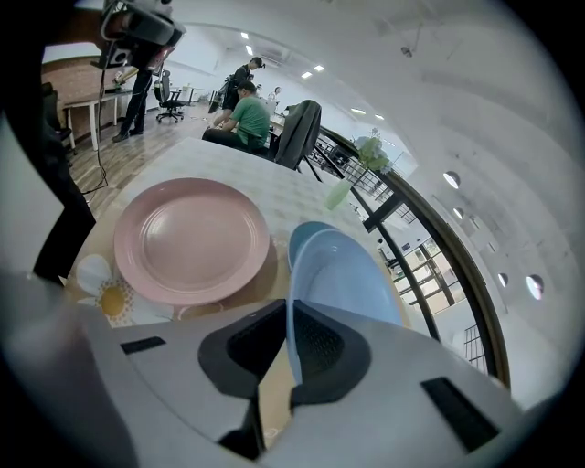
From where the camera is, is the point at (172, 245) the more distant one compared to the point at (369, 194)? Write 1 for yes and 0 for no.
0
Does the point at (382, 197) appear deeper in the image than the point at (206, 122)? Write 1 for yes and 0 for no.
1
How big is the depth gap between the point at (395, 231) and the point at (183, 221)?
4.07 meters
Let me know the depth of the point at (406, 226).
4.08 meters
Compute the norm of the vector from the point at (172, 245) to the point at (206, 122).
4.25 meters
